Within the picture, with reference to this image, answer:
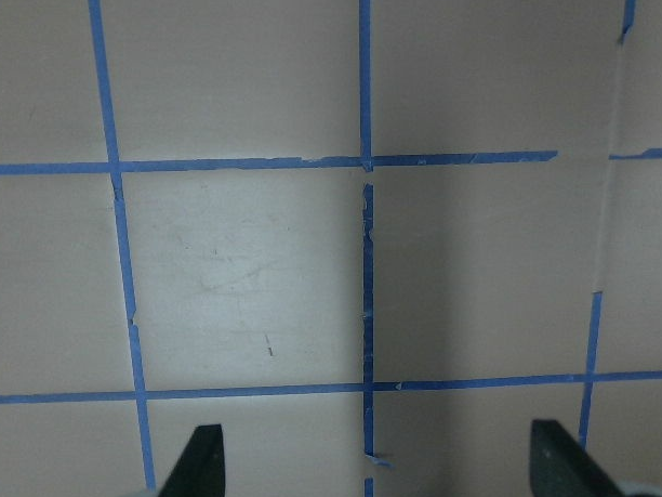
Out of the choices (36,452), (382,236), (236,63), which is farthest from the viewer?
(36,452)

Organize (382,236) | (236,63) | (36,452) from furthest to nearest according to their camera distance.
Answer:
1. (36,452)
2. (382,236)
3. (236,63)

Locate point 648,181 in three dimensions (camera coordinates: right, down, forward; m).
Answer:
(0.316, -0.067, 0.497)

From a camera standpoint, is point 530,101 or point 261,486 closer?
point 530,101

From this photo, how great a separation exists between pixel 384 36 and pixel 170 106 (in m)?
0.208

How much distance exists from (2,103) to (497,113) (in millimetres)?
460

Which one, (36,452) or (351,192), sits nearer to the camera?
(351,192)

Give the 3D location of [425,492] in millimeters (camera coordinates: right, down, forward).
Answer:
(108, 277, 568)

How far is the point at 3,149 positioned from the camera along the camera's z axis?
471mm

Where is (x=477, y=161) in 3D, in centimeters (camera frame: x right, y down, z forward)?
(14.2, -8.4, 48.7)

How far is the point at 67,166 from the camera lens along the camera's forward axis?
1.563 ft

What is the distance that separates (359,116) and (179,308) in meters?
0.262

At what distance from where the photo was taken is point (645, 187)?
0.498m

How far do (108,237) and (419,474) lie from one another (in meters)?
0.419

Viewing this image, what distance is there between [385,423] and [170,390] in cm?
23.4

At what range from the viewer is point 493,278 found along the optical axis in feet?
1.687

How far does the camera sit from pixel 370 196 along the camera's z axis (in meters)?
0.492

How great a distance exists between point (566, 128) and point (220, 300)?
0.380m

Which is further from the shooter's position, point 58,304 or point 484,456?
point 484,456

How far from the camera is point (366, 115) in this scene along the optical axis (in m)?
0.475

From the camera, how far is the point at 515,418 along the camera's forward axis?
1.807 ft

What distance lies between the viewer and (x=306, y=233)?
49.8 centimetres

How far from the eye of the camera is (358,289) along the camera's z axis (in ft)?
1.680
